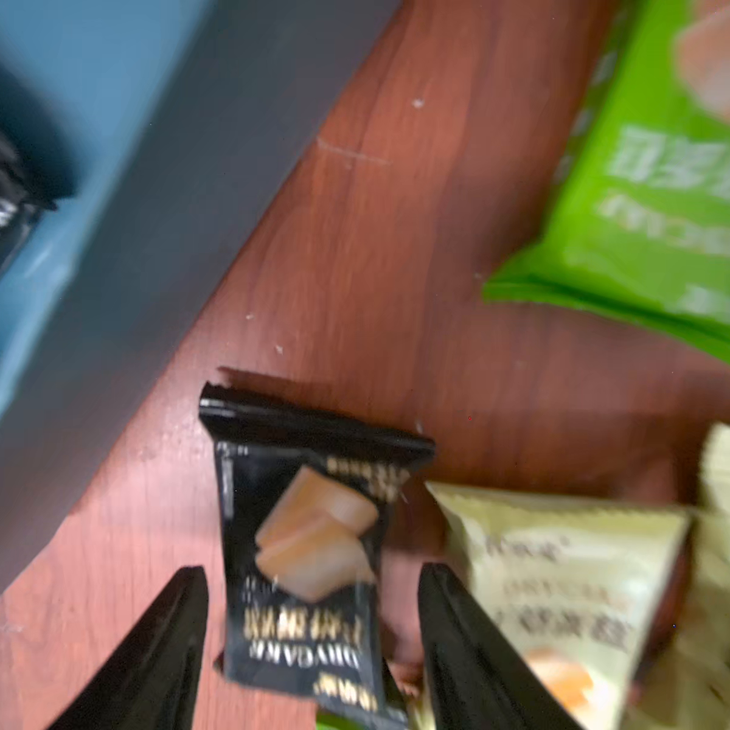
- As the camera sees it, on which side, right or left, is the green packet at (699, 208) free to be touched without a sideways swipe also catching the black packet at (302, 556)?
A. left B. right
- B
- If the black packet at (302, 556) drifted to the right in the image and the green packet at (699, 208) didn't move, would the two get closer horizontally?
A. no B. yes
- B
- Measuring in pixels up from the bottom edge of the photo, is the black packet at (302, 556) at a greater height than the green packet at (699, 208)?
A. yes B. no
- B
